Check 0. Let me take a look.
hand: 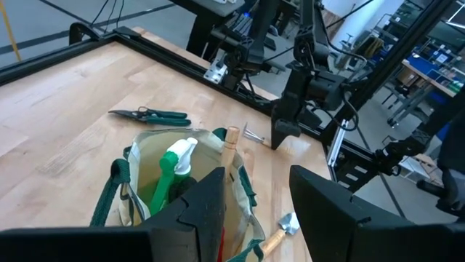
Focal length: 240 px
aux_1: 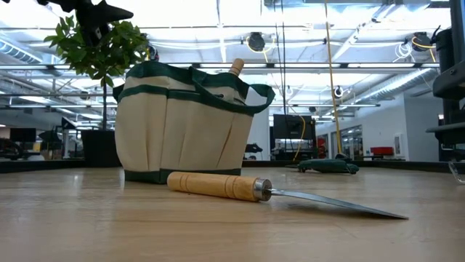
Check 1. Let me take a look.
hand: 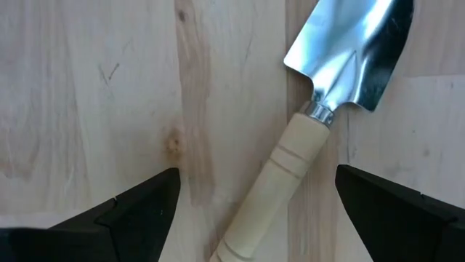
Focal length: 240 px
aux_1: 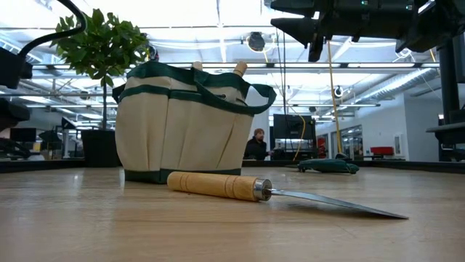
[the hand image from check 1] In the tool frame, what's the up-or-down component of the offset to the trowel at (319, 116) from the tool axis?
29 mm up
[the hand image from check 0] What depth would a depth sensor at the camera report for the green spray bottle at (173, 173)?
236 mm
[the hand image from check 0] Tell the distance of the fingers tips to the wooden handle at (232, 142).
194 mm
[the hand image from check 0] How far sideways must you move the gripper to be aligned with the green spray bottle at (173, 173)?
72 mm to the left
